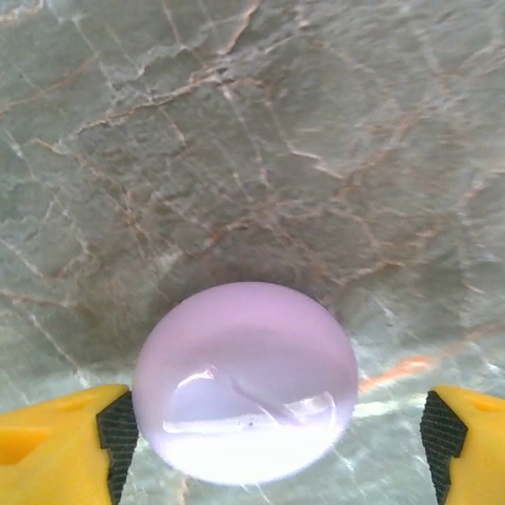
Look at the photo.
Q1. How wide is the round lilac case where the fingers would close on it? Round it.
A1. around 5 cm

